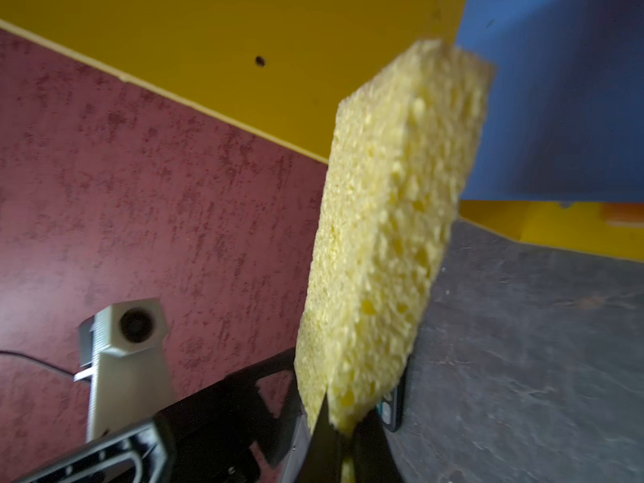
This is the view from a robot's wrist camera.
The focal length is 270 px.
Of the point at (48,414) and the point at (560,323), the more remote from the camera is the point at (48,414).
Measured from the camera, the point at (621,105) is 8.7 centimetres away.
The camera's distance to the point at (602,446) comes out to 17.3 centimetres.
